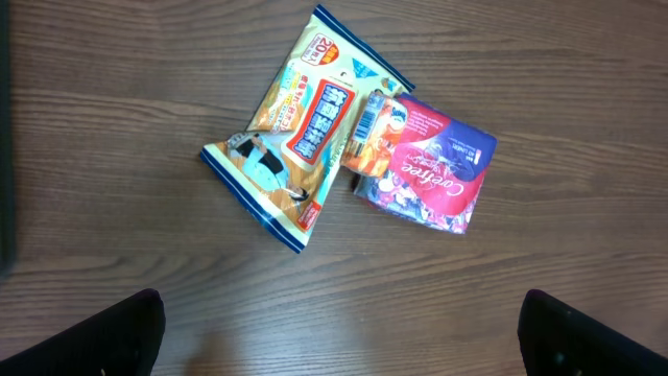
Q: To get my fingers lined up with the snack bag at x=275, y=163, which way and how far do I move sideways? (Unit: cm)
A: Left by 5.9 centimeters
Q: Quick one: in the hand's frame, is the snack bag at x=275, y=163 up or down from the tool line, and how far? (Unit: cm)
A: Down by 5.2 centimeters
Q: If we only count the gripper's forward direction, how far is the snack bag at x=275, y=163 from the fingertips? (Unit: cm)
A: 24.0 centimeters
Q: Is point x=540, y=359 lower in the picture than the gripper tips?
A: Yes
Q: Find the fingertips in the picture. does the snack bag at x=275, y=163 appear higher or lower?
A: Higher
